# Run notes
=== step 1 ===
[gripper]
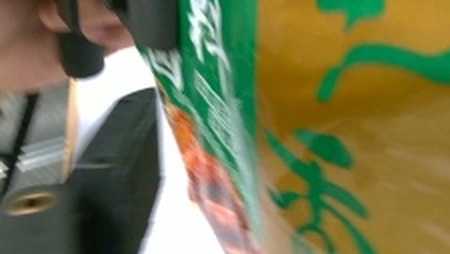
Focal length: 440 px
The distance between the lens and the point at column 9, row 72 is 24.2cm.
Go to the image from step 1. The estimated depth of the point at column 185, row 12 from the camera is 11.3cm.
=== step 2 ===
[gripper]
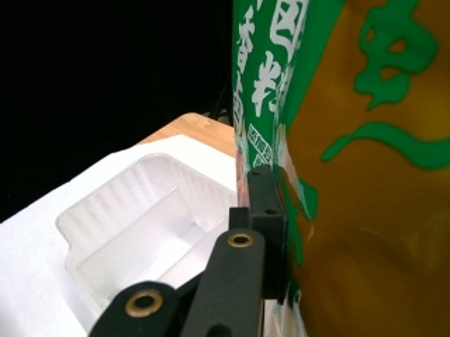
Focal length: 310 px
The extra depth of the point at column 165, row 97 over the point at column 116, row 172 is 88.0cm.
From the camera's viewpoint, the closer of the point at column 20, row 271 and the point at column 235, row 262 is the point at column 235, row 262.
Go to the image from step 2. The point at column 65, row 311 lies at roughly 32.6cm from the camera.
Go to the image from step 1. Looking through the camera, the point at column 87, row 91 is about 39.6cm away.
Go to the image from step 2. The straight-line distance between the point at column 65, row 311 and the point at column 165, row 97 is 115.3cm.
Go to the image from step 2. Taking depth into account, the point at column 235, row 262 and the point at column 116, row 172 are 46.6cm apart.
